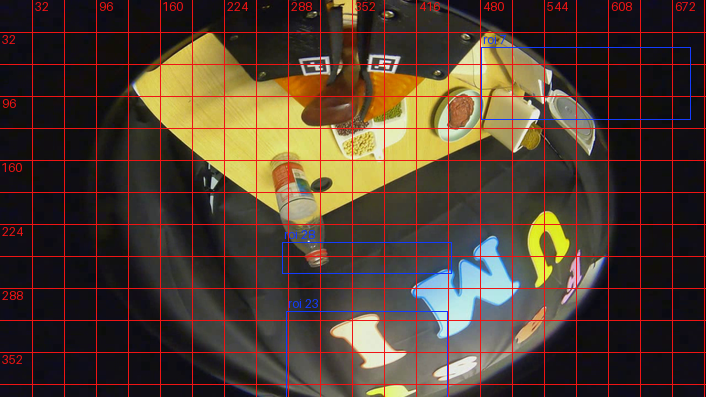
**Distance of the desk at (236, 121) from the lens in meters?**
0.21

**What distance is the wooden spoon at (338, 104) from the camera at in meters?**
0.08

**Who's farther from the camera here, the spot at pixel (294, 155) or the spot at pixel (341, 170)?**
spot at pixel (341, 170)

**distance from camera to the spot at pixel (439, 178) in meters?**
0.56

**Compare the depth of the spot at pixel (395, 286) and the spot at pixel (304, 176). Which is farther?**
spot at pixel (395, 286)

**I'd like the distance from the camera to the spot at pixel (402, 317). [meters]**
0.39

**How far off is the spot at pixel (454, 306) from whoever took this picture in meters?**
0.37

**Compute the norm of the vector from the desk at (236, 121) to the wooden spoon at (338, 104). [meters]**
0.23

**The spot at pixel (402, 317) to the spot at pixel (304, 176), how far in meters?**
0.52

